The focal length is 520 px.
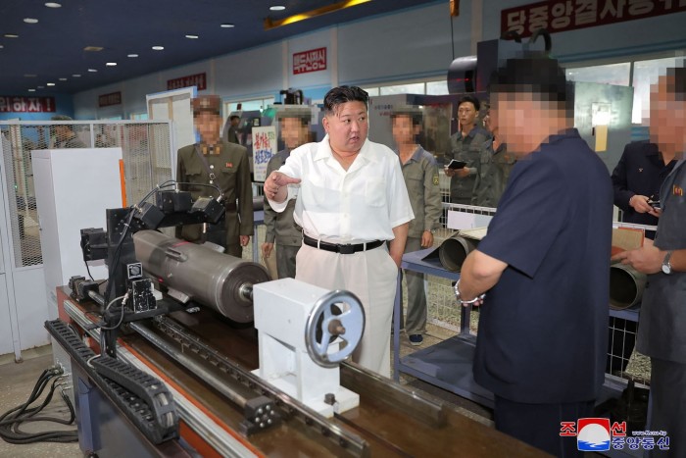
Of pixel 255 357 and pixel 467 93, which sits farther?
pixel 467 93

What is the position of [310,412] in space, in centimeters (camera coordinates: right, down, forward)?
(-7, 39, 112)

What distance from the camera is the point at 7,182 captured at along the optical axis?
133 inches

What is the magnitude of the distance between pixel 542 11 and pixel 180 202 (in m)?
4.77

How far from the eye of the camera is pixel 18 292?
3514 millimetres

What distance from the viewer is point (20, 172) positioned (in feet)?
11.4

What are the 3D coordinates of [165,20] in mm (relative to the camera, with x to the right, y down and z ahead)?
(-2440, -2864, 7191)

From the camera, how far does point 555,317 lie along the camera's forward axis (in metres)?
1.30

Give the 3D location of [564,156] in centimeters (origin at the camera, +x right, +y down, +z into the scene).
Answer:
(53, -17, 124)

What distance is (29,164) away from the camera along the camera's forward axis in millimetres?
3512

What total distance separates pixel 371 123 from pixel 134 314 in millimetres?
2841

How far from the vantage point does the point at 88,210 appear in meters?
2.94

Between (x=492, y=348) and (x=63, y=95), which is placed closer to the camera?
(x=492, y=348)

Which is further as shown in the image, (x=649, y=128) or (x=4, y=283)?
(x=4, y=283)

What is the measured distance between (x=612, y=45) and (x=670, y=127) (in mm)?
3448

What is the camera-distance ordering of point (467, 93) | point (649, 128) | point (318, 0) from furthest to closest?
point (318, 0)
point (467, 93)
point (649, 128)

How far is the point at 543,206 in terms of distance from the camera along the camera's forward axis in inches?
48.2

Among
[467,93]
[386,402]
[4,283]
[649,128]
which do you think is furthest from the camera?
[467,93]

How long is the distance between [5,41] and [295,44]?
486 cm

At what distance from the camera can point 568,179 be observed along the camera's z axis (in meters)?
1.23

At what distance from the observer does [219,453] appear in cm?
115

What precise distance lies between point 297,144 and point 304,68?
5.40 meters

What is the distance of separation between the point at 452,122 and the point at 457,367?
7.69 feet
